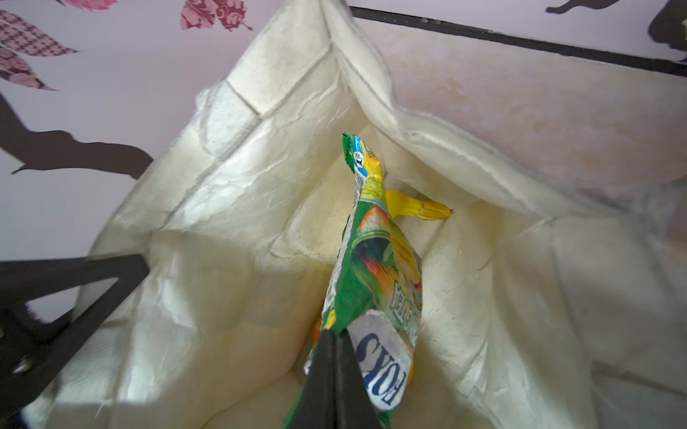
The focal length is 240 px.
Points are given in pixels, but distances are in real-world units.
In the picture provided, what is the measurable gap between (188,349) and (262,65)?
0.641ft

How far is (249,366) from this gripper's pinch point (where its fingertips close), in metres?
0.23

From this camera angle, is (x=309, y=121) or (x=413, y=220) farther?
(x=413, y=220)

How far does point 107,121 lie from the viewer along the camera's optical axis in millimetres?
393

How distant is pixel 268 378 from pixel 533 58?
570 millimetres

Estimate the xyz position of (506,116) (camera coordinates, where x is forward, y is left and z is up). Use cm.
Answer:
(35.8, -25.8, 12.3)

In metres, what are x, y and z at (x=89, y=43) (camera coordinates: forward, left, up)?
(0.342, 0.348, 0.214)

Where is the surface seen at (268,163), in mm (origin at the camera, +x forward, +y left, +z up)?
(168, 45, 26)

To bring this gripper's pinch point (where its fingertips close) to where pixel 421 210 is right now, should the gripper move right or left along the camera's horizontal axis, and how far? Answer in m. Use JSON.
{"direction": "right", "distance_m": 0.121}

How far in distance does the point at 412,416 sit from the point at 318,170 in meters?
0.25

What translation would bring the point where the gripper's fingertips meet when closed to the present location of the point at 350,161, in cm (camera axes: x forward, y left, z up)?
(6.2, -1.2, 7.6)

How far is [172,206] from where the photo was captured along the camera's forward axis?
0.553 ft

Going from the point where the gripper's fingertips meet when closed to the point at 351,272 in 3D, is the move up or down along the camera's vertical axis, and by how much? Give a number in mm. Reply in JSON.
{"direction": "up", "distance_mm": 23}

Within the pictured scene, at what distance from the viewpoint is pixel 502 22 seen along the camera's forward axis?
405 millimetres

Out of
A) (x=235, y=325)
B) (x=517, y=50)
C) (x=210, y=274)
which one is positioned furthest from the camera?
(x=517, y=50)

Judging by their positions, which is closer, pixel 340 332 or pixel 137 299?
pixel 340 332

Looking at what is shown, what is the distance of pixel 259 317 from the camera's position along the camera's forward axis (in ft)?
0.89

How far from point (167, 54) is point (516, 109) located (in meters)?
0.57

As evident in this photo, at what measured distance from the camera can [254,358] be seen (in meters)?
0.27

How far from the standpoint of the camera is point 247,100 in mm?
129

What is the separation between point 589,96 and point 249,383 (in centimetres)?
55.6

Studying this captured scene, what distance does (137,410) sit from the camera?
0.509 feet

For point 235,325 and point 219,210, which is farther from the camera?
point 235,325

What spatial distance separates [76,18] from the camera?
1.060 feet

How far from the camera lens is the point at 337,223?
30.6cm

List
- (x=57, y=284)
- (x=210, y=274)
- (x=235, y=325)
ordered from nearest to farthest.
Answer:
(x=57, y=284), (x=210, y=274), (x=235, y=325)

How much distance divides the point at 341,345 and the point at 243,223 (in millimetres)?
158
